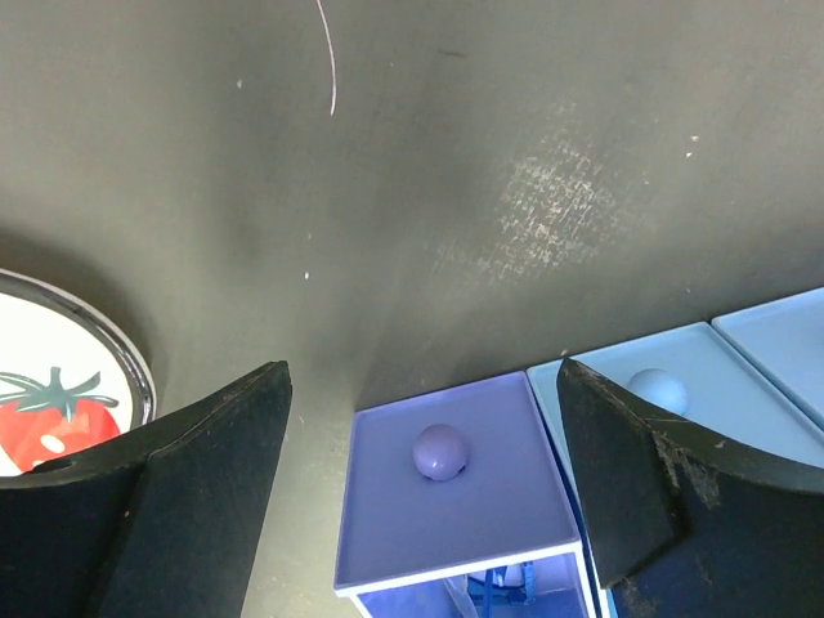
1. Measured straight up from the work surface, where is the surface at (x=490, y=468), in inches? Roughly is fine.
2 inches
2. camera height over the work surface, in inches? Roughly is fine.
6 inches
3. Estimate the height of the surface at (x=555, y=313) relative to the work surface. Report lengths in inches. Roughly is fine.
0 inches
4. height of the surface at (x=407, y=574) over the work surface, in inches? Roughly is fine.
3 inches
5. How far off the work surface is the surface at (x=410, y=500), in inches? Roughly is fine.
2 inches
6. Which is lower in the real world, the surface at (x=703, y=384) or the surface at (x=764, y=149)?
the surface at (x=764, y=149)
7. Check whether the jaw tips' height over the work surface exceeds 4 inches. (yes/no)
no
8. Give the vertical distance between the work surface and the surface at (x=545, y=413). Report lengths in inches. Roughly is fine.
1 inch
